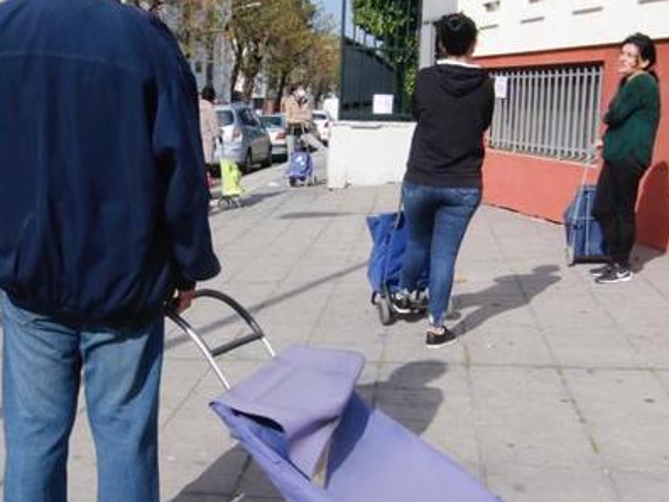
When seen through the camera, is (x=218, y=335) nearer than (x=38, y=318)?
No

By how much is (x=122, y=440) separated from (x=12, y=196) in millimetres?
702

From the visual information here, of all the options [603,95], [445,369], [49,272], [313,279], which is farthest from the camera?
[603,95]

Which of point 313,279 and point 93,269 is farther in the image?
point 313,279

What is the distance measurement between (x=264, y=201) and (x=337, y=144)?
226 cm

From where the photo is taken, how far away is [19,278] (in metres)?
2.36

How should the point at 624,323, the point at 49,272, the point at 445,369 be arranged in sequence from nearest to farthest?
1. the point at 49,272
2. the point at 445,369
3. the point at 624,323

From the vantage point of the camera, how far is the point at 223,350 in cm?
289

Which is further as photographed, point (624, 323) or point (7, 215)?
point (624, 323)

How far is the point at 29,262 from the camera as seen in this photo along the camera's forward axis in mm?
2343

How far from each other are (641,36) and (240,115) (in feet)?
58.9

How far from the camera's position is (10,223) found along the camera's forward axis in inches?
93.4

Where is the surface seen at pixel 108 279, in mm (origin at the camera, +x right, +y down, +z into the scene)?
(-554, 71, 2382)

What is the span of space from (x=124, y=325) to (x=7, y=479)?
55 centimetres

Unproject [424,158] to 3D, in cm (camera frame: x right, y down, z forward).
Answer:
(49, -51, 551)

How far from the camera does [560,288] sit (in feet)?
24.2

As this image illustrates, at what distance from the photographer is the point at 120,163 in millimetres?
2338

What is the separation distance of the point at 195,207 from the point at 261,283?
5.37 m

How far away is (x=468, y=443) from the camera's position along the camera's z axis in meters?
4.15

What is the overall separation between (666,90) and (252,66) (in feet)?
157

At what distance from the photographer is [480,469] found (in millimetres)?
3890

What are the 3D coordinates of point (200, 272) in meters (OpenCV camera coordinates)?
(-0.35, 0.06, 2.55)

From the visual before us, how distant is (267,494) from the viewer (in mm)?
3587
